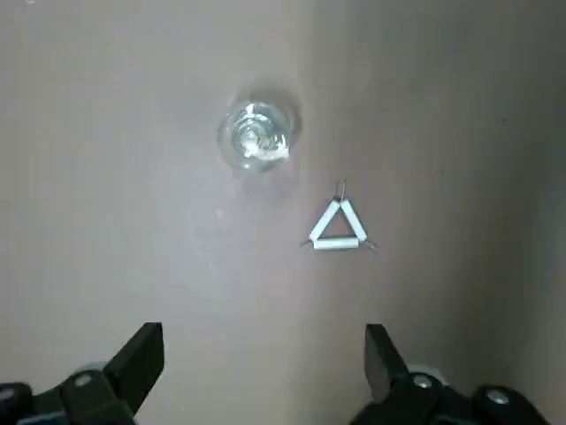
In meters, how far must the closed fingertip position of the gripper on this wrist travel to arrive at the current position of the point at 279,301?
0.314

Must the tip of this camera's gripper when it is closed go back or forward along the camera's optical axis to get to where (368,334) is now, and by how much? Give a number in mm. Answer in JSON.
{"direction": "back", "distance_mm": 25}

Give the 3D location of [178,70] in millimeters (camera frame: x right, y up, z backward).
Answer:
(-120, 165, -384)

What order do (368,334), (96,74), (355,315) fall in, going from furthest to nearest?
(355,315), (96,74), (368,334)

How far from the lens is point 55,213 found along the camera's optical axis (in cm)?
43.7

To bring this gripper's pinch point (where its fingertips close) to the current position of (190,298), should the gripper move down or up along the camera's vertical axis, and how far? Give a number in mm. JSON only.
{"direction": "down", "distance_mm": 60}

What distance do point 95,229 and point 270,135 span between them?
0.846 ft

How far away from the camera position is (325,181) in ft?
1.365

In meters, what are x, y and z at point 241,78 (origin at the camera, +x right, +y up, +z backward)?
(-0.048, 0.156, -0.385)

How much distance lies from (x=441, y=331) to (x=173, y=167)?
1.369 feet

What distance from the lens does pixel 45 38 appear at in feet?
1.242

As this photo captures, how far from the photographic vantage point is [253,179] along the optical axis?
41.7 centimetres

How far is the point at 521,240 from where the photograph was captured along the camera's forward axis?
430 mm

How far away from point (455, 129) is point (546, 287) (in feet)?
0.814

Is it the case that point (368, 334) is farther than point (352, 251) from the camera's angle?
No

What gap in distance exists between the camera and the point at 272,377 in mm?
502

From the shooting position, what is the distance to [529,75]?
375 millimetres

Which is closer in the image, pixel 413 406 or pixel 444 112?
pixel 413 406

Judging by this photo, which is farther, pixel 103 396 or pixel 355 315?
pixel 355 315

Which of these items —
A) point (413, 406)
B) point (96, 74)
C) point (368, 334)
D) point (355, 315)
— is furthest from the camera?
point (355, 315)

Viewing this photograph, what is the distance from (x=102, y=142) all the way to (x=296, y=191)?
0.792 ft

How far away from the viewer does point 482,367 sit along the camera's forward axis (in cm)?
48.5

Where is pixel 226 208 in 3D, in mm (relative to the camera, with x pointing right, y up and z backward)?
(-72, 11, -429)

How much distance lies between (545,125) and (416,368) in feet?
1.164

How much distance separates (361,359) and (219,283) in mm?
229

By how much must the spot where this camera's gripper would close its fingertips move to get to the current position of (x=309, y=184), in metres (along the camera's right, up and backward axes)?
(0.038, 0.090, -0.262)

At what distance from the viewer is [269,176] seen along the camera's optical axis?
0.416 metres
